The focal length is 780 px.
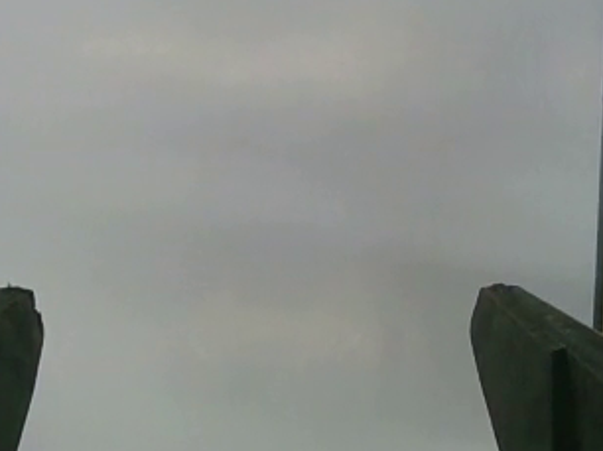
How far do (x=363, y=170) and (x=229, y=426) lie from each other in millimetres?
127

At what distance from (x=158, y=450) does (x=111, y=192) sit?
0.119 meters

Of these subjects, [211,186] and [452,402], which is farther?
[211,186]

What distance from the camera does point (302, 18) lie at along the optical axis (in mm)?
300

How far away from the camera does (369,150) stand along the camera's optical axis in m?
0.298

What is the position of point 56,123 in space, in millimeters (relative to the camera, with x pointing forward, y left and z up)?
(348, 111, 47)

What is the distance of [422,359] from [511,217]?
6.5 centimetres

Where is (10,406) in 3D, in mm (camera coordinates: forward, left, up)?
(133, 50, -31)

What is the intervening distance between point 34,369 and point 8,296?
0.018 m

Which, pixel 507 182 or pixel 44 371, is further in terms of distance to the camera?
pixel 44 371

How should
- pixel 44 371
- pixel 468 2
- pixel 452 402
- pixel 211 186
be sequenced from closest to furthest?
pixel 468 2, pixel 452 402, pixel 211 186, pixel 44 371

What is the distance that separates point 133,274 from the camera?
0.344 meters

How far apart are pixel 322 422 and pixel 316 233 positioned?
0.258 ft

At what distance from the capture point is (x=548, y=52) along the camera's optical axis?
270 mm

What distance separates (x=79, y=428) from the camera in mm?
367

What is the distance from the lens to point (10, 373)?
0.132 meters

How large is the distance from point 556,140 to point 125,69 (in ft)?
0.590

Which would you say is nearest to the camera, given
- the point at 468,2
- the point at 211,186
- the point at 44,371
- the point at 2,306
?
the point at 2,306

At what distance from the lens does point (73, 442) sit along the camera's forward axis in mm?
370

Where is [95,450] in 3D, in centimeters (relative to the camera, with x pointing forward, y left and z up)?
(36.5, 9.7, -10.6)

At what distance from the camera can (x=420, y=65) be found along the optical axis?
0.286 m

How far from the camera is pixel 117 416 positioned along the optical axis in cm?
35.9

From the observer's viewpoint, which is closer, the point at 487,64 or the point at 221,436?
the point at 487,64
